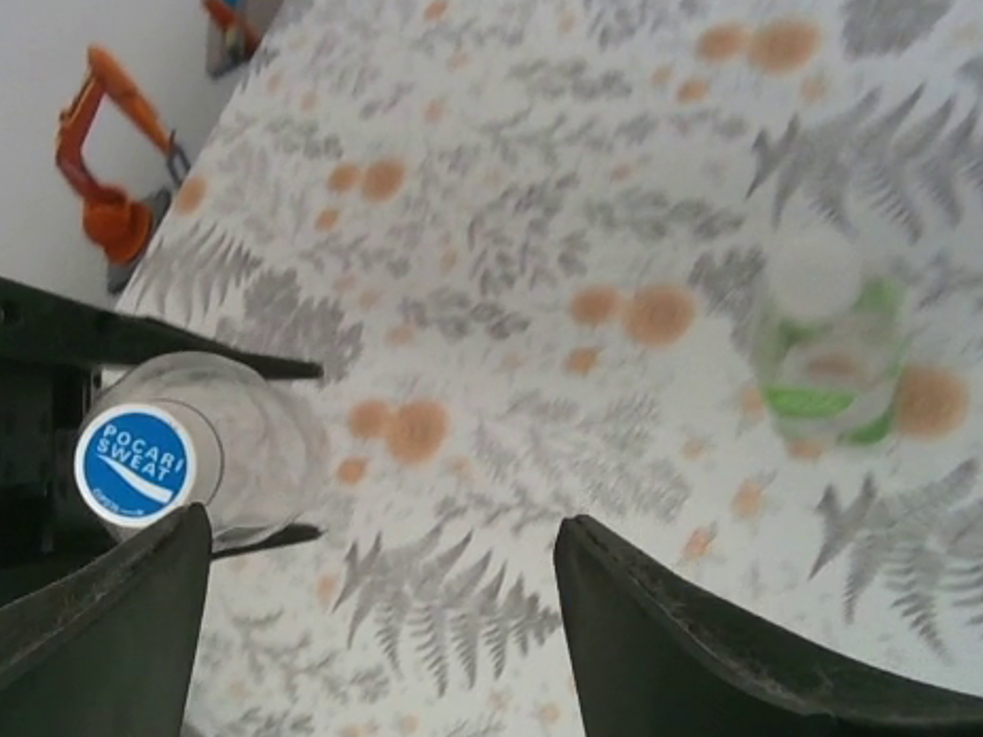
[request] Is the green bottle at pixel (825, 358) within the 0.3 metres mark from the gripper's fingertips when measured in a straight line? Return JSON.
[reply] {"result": true}
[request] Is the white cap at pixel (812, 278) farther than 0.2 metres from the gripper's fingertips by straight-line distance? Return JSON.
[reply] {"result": true}
